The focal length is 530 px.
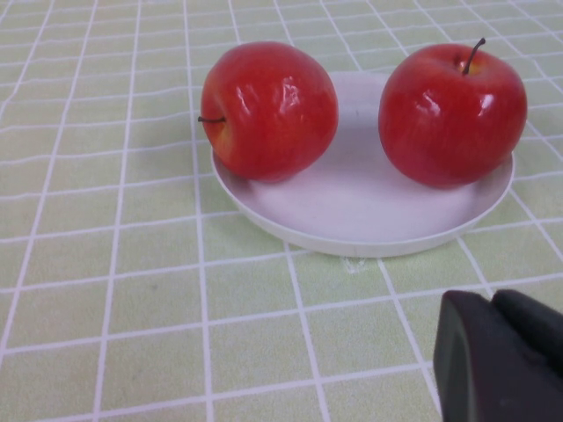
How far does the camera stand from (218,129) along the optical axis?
0.993 ft

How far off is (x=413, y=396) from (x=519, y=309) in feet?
0.473

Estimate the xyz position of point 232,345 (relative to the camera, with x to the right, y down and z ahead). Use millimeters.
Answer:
(-22, 60, 252)

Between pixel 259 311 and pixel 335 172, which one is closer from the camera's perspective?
pixel 259 311

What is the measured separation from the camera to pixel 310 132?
0.964 feet

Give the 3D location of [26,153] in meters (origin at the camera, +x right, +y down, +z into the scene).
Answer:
(-0.175, -0.045, 0.373)

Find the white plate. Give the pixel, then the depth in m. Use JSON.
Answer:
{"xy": [352, 220], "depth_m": 0.310}

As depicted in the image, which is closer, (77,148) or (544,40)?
(77,148)

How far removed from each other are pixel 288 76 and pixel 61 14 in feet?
1.239

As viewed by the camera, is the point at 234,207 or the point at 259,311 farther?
the point at 234,207

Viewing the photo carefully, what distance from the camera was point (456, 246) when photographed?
294 millimetres

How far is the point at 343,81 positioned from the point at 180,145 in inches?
5.23

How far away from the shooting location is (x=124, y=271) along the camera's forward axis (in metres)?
0.289

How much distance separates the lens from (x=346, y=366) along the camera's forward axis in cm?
24.2

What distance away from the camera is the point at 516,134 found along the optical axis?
285 millimetres

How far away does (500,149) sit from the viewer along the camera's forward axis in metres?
0.284

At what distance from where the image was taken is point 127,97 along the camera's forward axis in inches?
16.75

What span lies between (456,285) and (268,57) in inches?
6.16
